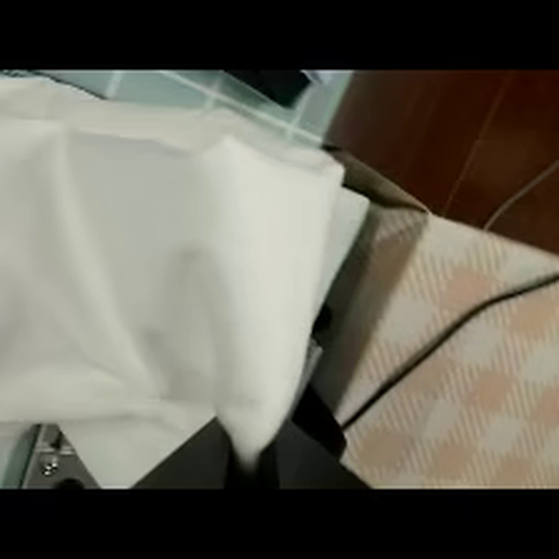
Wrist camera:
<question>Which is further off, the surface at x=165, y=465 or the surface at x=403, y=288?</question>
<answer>The surface at x=403, y=288.</answer>
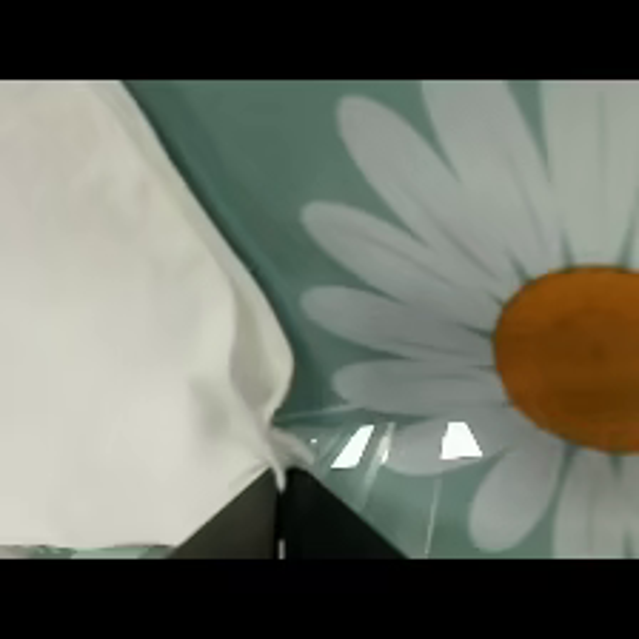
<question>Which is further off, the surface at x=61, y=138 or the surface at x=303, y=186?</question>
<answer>The surface at x=61, y=138.</answer>
